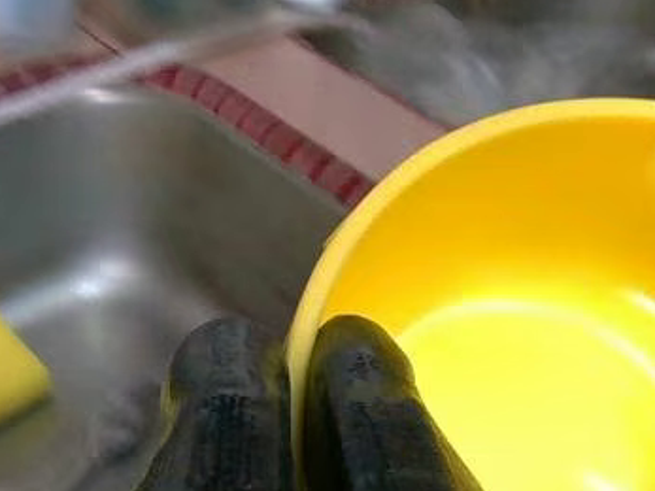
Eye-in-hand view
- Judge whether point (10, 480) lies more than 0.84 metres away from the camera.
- No
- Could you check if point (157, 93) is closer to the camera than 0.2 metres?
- No
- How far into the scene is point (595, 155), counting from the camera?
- 0.129 metres
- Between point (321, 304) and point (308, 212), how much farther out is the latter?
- 0.284 metres
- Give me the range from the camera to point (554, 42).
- 0.686 metres
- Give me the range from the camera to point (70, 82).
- 0.404 metres
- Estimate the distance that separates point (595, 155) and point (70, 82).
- 0.338 metres
